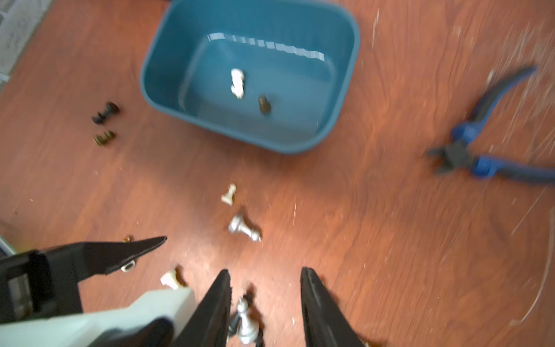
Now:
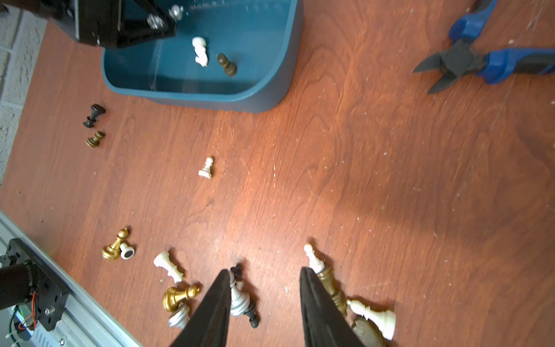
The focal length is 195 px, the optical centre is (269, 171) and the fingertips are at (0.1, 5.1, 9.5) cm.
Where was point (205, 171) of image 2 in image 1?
[227, 197]
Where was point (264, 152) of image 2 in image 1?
[288, 190]
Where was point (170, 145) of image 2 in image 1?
[190, 163]
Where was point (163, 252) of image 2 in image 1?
[168, 269]
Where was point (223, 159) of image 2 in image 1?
[246, 189]
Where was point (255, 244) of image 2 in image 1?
[268, 274]
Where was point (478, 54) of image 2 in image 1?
[471, 155]
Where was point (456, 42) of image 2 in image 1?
[456, 141]
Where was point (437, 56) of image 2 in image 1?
[442, 148]
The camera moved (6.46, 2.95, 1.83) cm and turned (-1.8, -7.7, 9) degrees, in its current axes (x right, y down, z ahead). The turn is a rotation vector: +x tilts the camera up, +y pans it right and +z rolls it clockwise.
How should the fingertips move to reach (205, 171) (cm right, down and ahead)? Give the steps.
Match in image 1: (227, 197)
Lens distortion: small
Corrected for the turn = (227, 197) rotated by (1.8, 7.7, -9) degrees = (258, 194)
Disparity in x = 258 − 205 = 53 px
Pixels from centre = 258 − 269 = -11 px
Depth = (focal length × move right − pixels from centre × move ahead) ÷ disparity = (195 × 6.46 − (-11) × 1.83) ÷ 53 = (1259.7 − (-20.13)) ÷ 53 = 1279.83 ÷ 53 = 24.1 cm
Right of the camera = (x − centre x) × depth ÷ focal length = (205 − 269) × 24.1 ÷ 195 = -7.9 cm
Down from the camera = (y − centre y) × depth ÷ focal length = (171 − 171) × 24.1 ÷ 195 = 0.0 cm
Offset = (right, down, depth) − fingertips = (-7.9, 0.0, 24.1) − (0.1, 5.1, 9.5) = (-8.0, -5.1, 14.6) cm
Would closing now pinch that exact spot? no
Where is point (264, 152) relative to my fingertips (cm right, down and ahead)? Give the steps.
Match in image 1: (288, 190)
Lens distortion: small
Corrected for the turn = (288, 190) rotated by (1.8, 7.7, -9) degrees = (317, 179)
Disparity in x = 317 − 264 = 53 px
Pixels from centre = 317 − 269 = 48 px
Depth = (focal length × move right − pixels from centre × move ahead) ÷ disparity = (195 × 6.46 − 48 × 1.83) ÷ 53 = (1259.7 − 87.84) ÷ 53 = 1171.86 ÷ 53 = 22.1 cm
Right of the camera ≈ -0.5 cm
Down from the camera ≈ -2.0 cm
Offset = (right, down, depth) − fingertips = (-0.5, -2.0, 22.1) − (0.1, 5.1, 9.5) = (-0.6, -7.1, 12.6) cm
Would closing now pinch that exact spot? no
